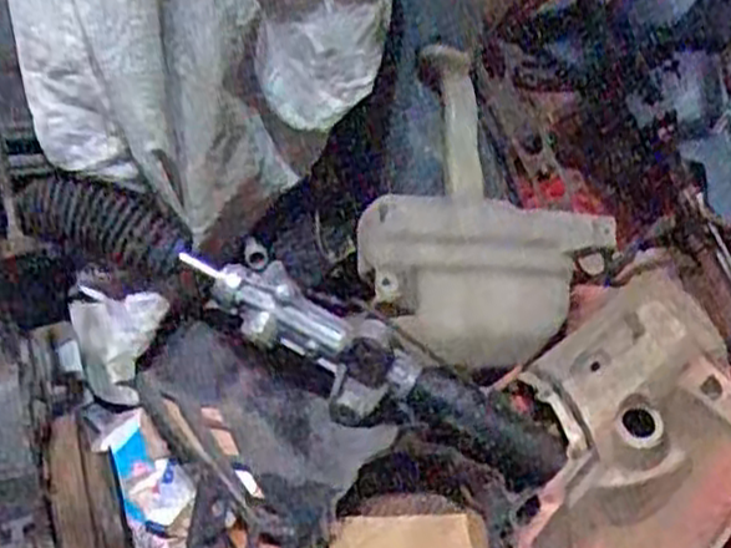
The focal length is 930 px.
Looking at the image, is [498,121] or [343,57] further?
[498,121]

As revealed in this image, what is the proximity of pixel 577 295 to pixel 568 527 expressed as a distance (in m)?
0.330

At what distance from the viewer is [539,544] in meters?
0.910

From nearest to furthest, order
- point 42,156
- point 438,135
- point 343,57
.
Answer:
point 42,156, point 343,57, point 438,135

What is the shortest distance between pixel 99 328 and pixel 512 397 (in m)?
0.465

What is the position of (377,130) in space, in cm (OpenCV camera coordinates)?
(1.5, -17.4, 112.6)

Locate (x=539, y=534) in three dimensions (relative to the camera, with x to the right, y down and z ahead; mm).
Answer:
(171, 256, 909)

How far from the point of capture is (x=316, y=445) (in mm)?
999

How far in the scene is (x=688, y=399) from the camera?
0.920 meters

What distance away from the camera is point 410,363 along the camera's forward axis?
3.141 feet

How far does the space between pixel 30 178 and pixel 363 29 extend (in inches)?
13.98

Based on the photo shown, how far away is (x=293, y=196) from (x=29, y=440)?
0.531m

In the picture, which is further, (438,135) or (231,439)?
(438,135)

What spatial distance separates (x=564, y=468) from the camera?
0.914m

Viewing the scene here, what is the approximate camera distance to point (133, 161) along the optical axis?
0.885m

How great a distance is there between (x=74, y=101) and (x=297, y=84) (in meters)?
0.212

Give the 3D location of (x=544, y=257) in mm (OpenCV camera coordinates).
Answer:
(207, -19, 1070)

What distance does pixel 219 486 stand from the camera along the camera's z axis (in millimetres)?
910

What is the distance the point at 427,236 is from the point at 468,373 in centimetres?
15.5

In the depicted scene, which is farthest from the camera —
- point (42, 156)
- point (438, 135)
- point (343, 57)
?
point (438, 135)

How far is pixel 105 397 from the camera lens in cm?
99.5

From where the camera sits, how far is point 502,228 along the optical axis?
103.4 centimetres
